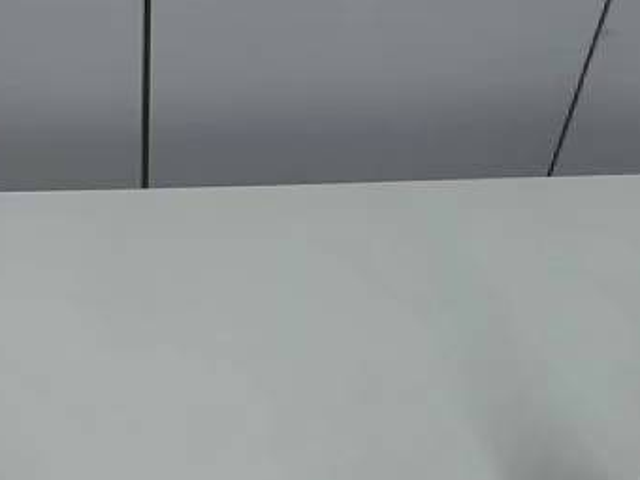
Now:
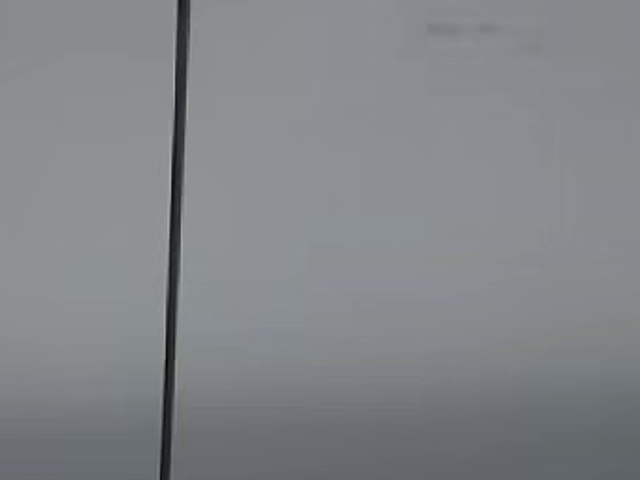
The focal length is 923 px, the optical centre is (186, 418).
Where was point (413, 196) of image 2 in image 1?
out of view
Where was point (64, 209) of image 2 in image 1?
out of view
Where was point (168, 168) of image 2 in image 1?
out of view
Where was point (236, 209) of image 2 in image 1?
out of view
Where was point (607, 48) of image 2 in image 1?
out of view
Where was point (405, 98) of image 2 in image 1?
out of view
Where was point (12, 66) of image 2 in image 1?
out of view
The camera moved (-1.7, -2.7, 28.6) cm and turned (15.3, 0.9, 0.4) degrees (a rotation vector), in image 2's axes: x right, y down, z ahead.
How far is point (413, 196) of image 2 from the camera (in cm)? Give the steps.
Match in image 1: out of view, so can't triangulate
Depth: about 50.2 cm
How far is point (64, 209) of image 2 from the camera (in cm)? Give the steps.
Match in image 1: out of view, so can't triangulate
Depth: about 48.8 cm
